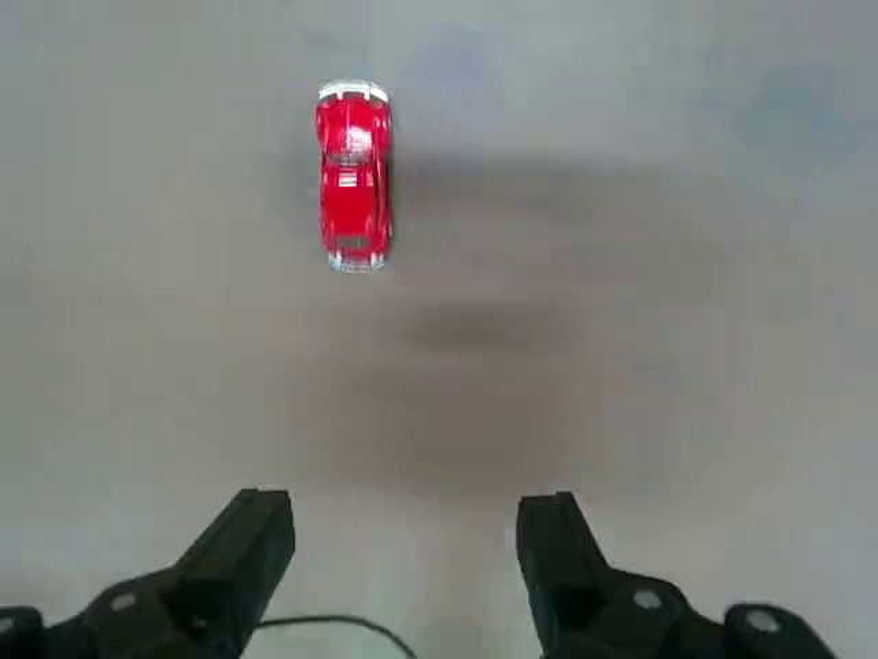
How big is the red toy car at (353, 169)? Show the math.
Physical span ≈ 12.0 cm
Opposite edges: (352, 81), (355, 270)
Apparent span = √((355 − 352)² + (270 − 81)²) = 189 px
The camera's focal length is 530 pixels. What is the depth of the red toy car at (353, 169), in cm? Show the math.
Depth = focal length × physical span ÷ apparent span = 530 × 12.0 ÷ 189 = 33.7 cm
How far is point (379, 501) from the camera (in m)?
0.460
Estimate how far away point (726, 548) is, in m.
0.459
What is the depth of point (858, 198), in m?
0.338
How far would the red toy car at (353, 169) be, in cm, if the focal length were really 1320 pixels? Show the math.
Depth = focal length × physical span ÷ apparent span = 1320 × 12.0 ÷ 189 = 83.8 cm
